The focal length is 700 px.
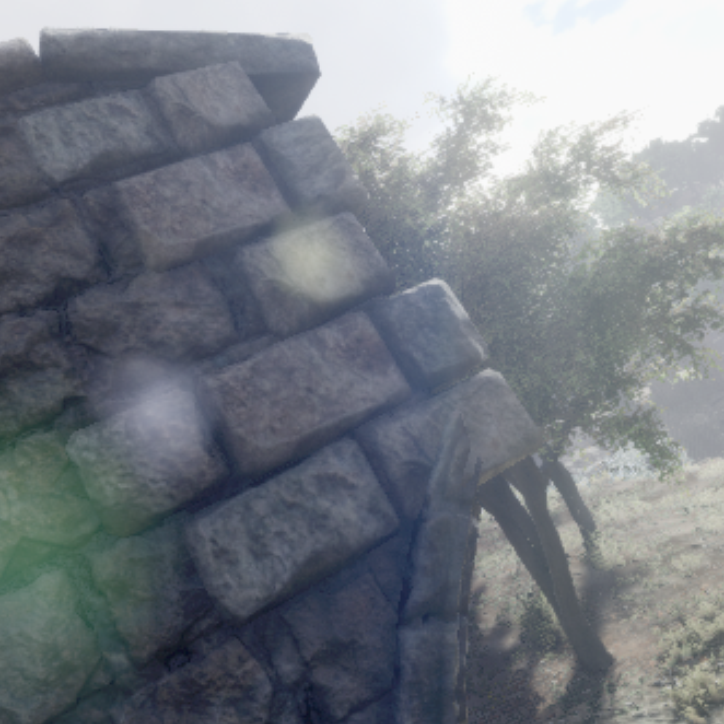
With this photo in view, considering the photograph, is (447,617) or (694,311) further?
(694,311)

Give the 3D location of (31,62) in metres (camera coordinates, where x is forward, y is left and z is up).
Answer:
(2.61, 1.35, 1.23)

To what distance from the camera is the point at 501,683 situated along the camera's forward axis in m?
13.7

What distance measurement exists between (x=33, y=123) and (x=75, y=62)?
1.18 feet

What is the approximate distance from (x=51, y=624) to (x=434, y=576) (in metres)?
1.21

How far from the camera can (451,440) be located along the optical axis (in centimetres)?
257

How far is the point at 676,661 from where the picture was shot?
1210 centimetres

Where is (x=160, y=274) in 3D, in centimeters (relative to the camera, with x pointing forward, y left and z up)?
(251, 76, 33)

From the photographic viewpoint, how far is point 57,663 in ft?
6.41

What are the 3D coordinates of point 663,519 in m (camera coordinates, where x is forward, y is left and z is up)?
(17.86, -6.74, -3.56)

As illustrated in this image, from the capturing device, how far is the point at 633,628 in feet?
45.0

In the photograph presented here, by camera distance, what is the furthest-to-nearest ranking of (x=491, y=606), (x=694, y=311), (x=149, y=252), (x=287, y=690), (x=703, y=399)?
(x=703, y=399), (x=491, y=606), (x=694, y=311), (x=149, y=252), (x=287, y=690)

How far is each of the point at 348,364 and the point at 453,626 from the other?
0.93m

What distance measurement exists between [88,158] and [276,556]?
164cm

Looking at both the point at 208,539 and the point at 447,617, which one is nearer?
the point at 208,539

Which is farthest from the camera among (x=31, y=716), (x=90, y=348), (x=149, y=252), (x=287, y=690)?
(x=149, y=252)

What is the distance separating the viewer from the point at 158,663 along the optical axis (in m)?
2.05

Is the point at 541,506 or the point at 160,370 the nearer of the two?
the point at 160,370

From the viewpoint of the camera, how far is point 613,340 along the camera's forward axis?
1139cm

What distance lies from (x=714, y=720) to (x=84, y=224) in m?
11.1

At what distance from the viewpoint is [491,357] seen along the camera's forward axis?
10574 millimetres

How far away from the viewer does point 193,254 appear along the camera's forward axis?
256 cm

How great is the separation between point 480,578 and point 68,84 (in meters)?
17.4
